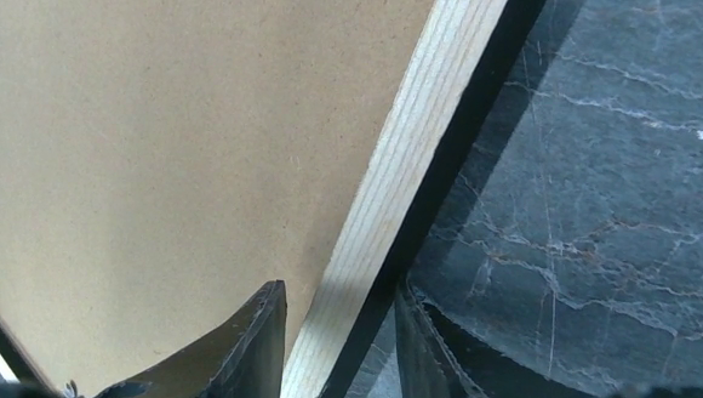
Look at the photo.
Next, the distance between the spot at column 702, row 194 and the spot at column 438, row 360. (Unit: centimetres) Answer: 6.6 cm
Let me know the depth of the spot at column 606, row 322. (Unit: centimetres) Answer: 12.1 cm
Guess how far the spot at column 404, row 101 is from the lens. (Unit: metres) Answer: 0.121 m
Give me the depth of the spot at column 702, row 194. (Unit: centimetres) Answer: 10.6 cm
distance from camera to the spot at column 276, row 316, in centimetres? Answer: 12.0 cm
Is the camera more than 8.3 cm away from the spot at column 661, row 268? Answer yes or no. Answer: Yes
